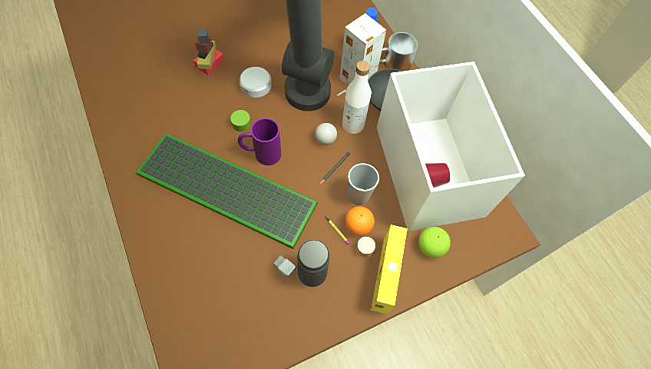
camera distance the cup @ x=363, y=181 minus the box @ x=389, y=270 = 0.157 m
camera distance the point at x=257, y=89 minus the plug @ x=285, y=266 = 0.194 m
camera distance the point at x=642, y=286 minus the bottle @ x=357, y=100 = 0.911 m
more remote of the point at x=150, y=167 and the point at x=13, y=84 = the point at x=13, y=84
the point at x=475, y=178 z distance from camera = 1.123 m
